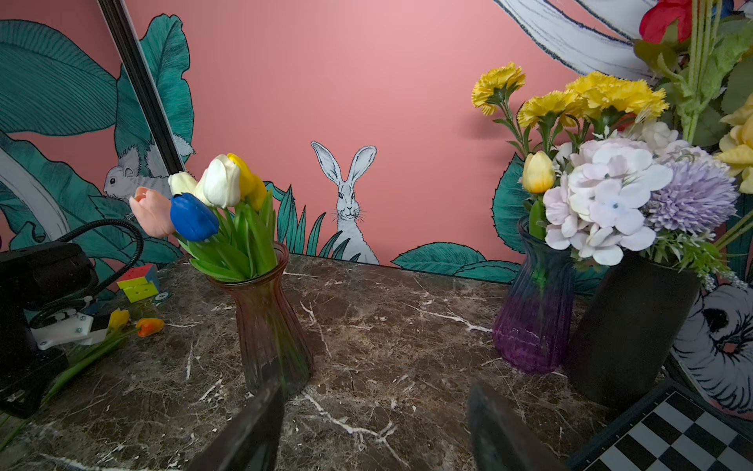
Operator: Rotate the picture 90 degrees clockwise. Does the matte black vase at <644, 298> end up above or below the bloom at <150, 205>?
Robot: Below.
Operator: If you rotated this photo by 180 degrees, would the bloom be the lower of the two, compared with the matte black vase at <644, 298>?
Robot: Yes.
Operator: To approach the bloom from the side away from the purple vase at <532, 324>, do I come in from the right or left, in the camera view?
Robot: Left.
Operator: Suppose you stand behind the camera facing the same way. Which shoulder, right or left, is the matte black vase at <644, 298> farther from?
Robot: Left.
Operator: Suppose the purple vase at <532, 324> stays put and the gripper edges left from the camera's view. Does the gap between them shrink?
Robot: No.
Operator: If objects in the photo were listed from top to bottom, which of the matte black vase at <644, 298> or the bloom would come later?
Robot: The matte black vase.
